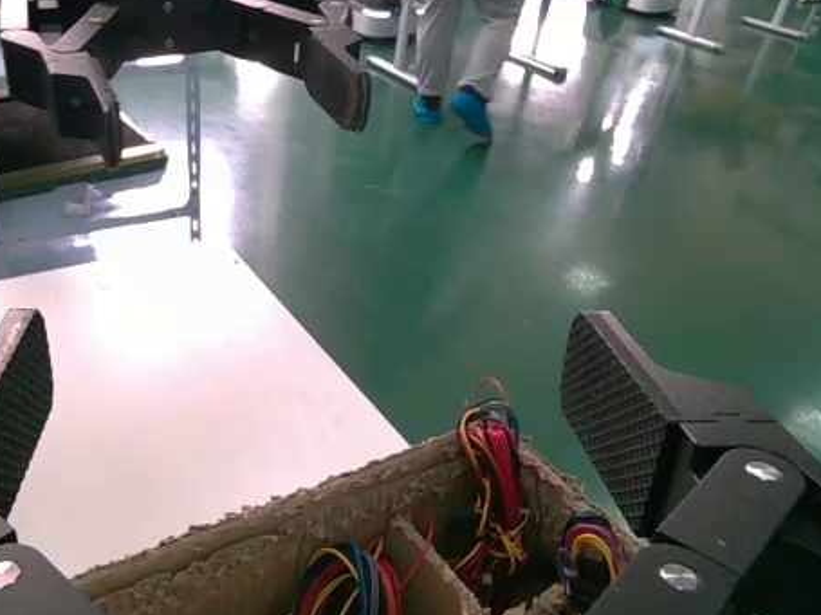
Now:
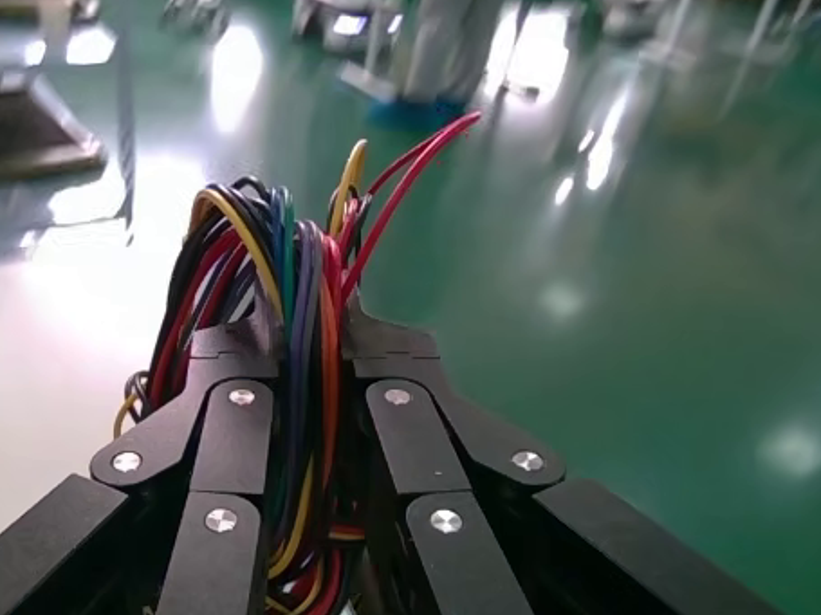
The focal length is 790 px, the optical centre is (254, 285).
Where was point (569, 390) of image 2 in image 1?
hidden
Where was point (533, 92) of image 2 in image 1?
[559, 72]
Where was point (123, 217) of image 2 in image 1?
[189, 215]
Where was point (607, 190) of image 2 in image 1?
[630, 169]
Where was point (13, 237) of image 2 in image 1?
[91, 232]
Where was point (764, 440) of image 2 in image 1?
[793, 409]
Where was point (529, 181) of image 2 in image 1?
[554, 160]
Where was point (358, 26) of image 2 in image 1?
[387, 11]
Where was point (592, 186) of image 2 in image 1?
[616, 165]
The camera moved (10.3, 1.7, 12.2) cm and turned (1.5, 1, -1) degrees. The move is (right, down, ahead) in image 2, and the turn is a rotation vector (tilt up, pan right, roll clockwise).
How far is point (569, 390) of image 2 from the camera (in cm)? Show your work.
In image 1: hidden, so can't triangulate
Estimated depth: about 184.9 cm
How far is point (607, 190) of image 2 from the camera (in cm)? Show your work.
In image 1: (630, 169)
Lens distortion: small
With the camera's turn undone = (630, 169) rotated by (-1.5, -1, 1) degrees = (614, 197)
Disparity in x = 614 - 607 = 7 px, too small to triangulate
Estimated depth: about 280.8 cm
